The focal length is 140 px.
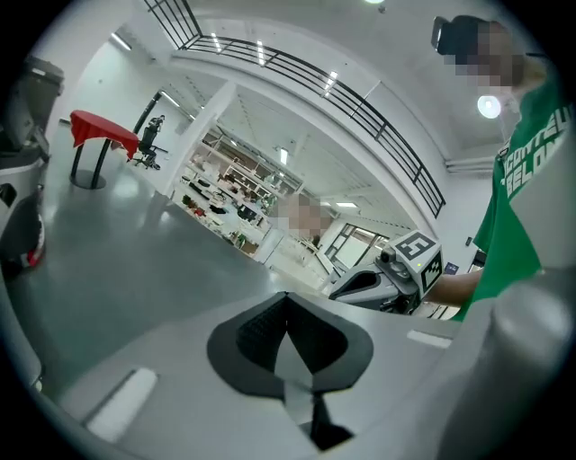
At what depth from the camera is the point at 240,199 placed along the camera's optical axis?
211.5cm

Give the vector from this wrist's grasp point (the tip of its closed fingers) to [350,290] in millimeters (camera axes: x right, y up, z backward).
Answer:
(97, -53, -91)

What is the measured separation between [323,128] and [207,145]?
6.303ft

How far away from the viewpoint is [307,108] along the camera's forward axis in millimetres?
1725

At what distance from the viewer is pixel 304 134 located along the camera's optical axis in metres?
2.594

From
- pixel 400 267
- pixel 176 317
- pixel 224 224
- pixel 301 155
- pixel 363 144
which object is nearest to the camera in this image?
pixel 400 267

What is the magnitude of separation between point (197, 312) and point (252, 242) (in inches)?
64.82

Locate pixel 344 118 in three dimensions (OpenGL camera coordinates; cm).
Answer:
(88.4, 170.4, -168.6)

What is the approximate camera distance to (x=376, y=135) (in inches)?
79.74

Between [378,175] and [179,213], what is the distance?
3.383m

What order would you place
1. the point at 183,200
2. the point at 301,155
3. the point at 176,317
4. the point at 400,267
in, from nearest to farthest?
the point at 400,267, the point at 176,317, the point at 183,200, the point at 301,155

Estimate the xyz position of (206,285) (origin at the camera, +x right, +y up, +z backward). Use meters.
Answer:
(-0.809, -0.586, -1.174)

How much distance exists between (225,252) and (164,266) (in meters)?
1.005

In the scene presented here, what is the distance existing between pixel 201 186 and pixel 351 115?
313.8cm

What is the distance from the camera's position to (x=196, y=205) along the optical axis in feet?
8.010

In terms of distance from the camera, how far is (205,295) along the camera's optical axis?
106.4cm

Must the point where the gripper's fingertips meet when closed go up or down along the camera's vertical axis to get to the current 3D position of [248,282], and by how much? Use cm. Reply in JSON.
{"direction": "down", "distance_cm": 69.5}

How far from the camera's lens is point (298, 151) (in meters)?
3.421

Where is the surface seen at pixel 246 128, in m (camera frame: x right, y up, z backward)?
(-1.440, 3.454, -3.992)

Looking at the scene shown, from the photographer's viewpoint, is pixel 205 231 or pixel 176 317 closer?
pixel 176 317

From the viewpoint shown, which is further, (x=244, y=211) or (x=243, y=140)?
(x=244, y=211)

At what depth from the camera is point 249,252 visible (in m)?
2.391

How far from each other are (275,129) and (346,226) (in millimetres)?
5662

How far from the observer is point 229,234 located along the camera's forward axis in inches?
102.73

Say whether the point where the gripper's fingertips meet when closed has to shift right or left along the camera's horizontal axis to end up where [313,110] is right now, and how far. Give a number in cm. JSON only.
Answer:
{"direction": "right", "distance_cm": 40.5}

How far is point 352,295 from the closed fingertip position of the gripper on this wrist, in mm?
120
